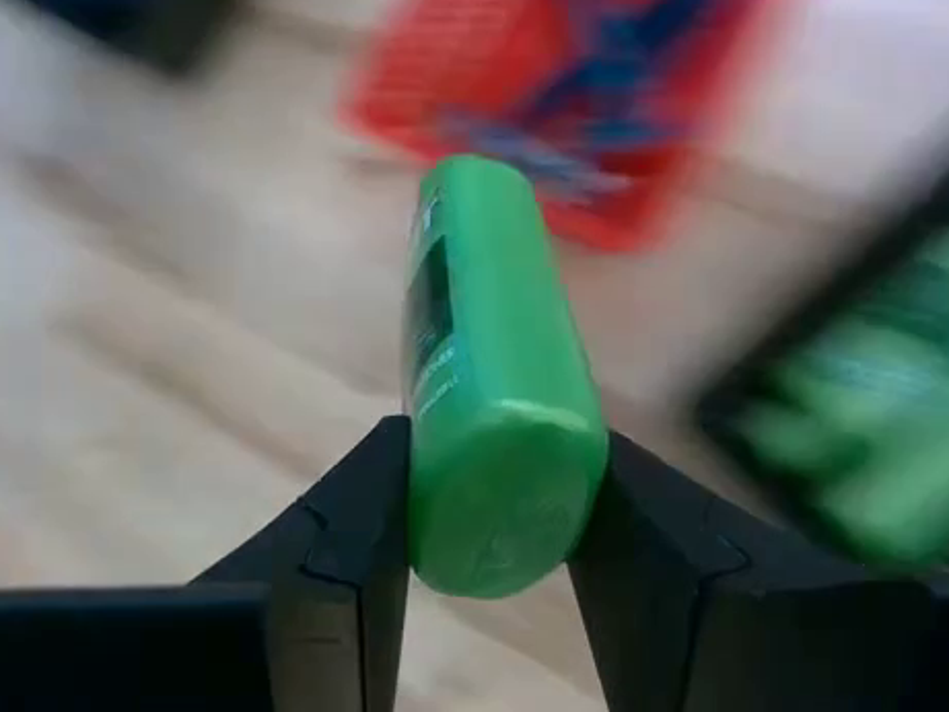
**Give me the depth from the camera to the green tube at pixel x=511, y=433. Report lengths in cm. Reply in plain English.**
Seen from the camera, the green tube at pixel x=511, y=433 lies at a depth of 8cm.

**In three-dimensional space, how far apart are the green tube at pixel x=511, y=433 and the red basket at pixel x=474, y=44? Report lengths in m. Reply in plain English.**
The distance separating the green tube at pixel x=511, y=433 and the red basket at pixel x=474, y=44 is roughly 0.22m.

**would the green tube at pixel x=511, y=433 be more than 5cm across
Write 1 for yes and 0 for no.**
0

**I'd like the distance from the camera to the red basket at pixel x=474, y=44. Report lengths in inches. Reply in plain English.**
Looking through the camera, the red basket at pixel x=474, y=44 is about 10in away.

